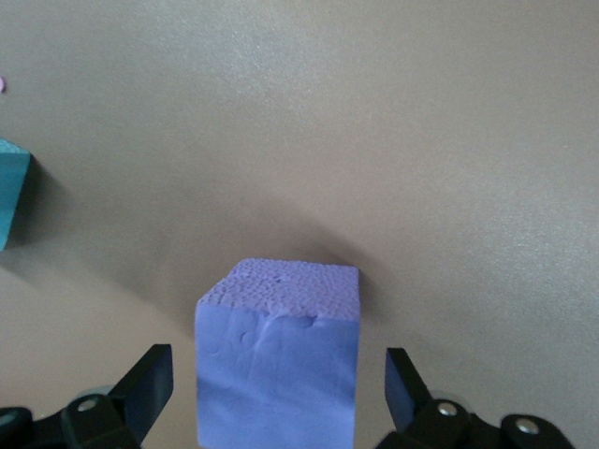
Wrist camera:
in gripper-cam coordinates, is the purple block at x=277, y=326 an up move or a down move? Up.
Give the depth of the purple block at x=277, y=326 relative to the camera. 12.7cm.
